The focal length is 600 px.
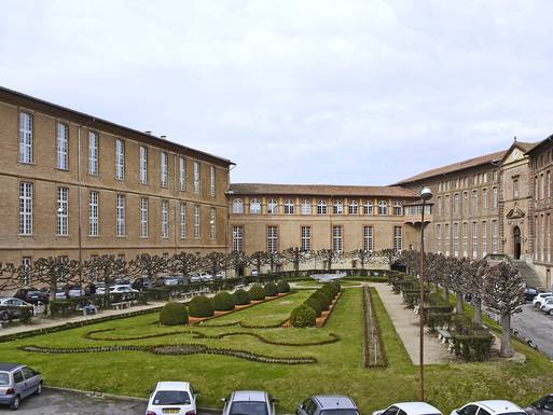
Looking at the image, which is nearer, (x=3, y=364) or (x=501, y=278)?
(x=3, y=364)

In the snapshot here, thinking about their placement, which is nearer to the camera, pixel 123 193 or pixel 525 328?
pixel 525 328

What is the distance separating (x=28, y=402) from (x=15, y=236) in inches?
1207

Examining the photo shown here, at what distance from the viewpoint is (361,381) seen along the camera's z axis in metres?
19.0

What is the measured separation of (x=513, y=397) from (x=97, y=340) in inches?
684

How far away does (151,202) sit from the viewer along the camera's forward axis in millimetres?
63232

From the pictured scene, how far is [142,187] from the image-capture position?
62094mm

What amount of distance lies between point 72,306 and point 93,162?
2237 cm

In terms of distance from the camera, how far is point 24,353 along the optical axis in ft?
78.5

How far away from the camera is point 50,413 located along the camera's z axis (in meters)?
17.0

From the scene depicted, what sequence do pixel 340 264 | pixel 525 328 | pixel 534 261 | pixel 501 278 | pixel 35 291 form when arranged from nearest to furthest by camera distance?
pixel 501 278 < pixel 525 328 < pixel 35 291 < pixel 534 261 < pixel 340 264

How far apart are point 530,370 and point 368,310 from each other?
15828 millimetres

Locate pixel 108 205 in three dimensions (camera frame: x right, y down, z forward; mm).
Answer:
(-15701, -200, 56647)

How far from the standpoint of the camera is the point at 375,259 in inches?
3053

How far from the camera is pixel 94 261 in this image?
44.6m

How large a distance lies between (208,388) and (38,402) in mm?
5041

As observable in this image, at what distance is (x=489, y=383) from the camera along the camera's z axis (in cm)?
1885

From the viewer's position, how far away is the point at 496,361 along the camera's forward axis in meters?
21.0

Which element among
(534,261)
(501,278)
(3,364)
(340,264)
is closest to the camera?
(3,364)

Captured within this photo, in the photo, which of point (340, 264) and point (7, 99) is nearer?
point (7, 99)

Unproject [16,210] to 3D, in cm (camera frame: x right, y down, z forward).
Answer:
(-1974, 25, 4629)

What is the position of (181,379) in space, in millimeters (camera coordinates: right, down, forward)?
(-3085, 5616, 19672)

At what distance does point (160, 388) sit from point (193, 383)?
13.2 ft
